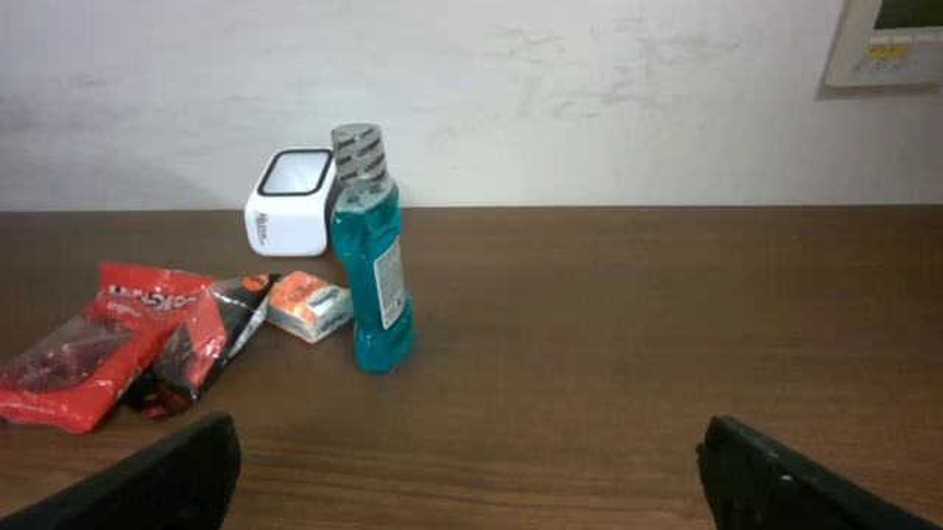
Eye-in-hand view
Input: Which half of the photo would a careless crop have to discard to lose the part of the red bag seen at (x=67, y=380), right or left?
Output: Left.
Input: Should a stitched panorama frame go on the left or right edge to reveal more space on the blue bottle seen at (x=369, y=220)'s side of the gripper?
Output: Left.
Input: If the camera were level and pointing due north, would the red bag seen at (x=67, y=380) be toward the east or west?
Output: West.
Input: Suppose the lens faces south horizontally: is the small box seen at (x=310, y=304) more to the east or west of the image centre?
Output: East.
